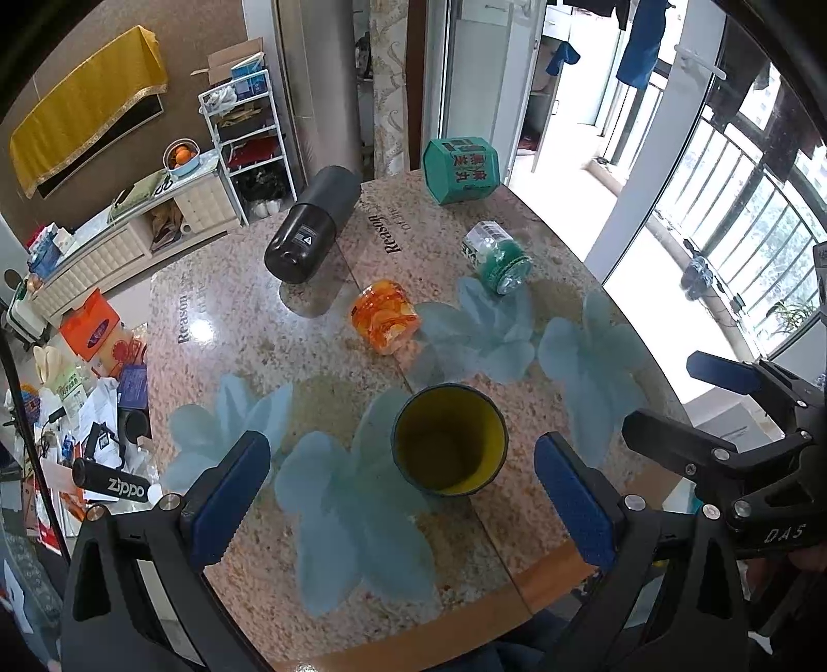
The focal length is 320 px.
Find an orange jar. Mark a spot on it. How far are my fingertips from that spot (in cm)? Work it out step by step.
Where the fingertips would meet: at (406, 426), depth ≈ 13.1 cm
Orange jar: at (385, 317), depth ≈ 30.2 cm
Forward = object depth − fingertip depth = 30.2 − 13.1 = 17.1 cm
Right of the fingertips ≈ -2.1 cm
Down from the fingertips ≈ -6.0 cm
Straight-line distance = √(forward² + right² + down²) = √(17.1² + (-2.1)² + (-6.0)²) = 18.2 cm
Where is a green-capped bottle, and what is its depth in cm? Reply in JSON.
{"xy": [497, 255], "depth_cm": 34.4}
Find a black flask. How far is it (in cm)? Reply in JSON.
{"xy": [312, 224], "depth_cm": 35.8}
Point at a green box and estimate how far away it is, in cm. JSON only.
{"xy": [462, 170], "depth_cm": 40.3}
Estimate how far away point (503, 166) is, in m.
0.960
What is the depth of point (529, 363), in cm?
34.3
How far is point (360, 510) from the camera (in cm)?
26.9
